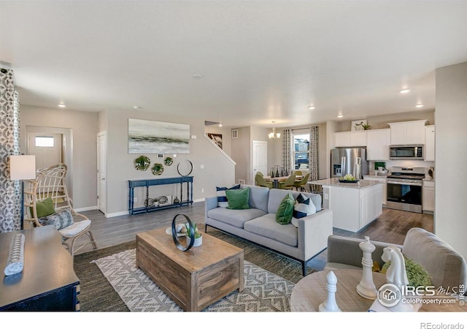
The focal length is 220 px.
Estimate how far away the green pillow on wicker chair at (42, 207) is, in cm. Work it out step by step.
Opposite edges: (29, 212), (54, 205)
Real size ≈ 35.9 cm
Size in pixels = sqrt((54 - 29)^2 + (212 - 205)^2) = 26 px
Depth = focal length * real size / size in pixels = 220 * 35.9 / 26 = 303.8 cm
